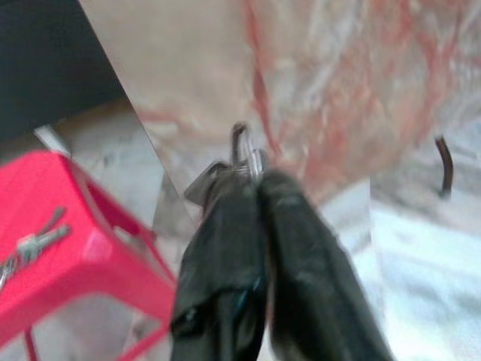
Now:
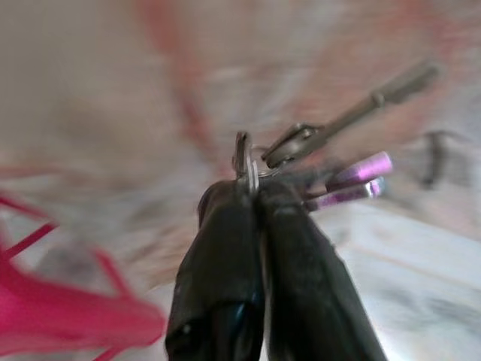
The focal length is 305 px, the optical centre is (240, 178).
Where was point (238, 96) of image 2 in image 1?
[290, 81]
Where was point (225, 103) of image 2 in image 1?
[282, 85]
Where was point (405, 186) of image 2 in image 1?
[420, 195]
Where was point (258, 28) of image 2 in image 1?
[305, 34]
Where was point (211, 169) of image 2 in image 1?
[268, 141]
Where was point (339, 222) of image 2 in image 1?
[362, 229]
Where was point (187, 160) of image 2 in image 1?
[254, 129]
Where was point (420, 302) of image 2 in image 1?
[446, 297]
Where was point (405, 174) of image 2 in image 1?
[418, 184]
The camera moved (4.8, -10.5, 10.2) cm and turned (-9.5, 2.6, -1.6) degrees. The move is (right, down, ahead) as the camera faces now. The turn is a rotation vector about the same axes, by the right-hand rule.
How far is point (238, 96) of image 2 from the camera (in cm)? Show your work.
Match in image 1: (290, 81)
Lens distortion: small
Without the rotation = (290, 81) rotated by (9.5, -2.6, 1.6) degrees = (282, 24)
Parallax in y = 24 − 96 = -72 px
Pixels from centre = 24 − 178 = -154 px
Depth = (focal length × move down − pixels from centre × move ahead) / parallax = (305 × (-10.5) − (-154) × 10.2) / (-72) = (-3202.5 − (-1570.8)) / (-72) = -1631.7 / (-72) = 22.7 cm
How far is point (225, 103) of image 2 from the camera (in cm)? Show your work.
Match in image 1: (282, 85)
Lens distortion: small
Without the rotation = (282, 85) rotated by (9.5, -2.6, 1.6) degrees = (274, 28)
Parallax in y = 28 − 103 = -75 px
Pixels from centre = 28 − 178 = -150 px
Depth = (focal length × move down − pixels from centre × move ahead) / parallax = (305 × (-10.5) − (-150) × 10.2) / (-75) = (-3202.5 − (-1530)) / (-75) = -1672.5 / (-75) = 22.3 cm
